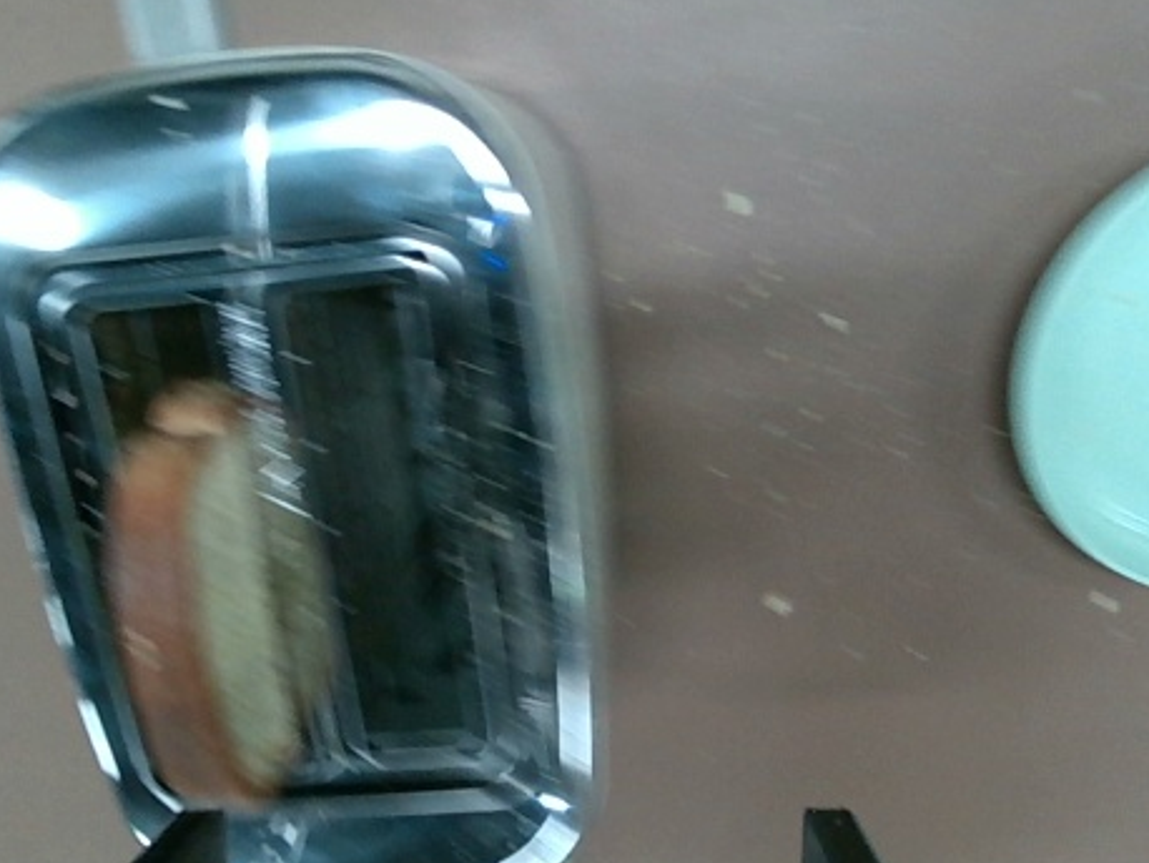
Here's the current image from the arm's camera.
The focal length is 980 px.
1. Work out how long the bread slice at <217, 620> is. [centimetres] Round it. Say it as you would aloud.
eleven centimetres
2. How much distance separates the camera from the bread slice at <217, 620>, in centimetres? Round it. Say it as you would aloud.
twenty-three centimetres
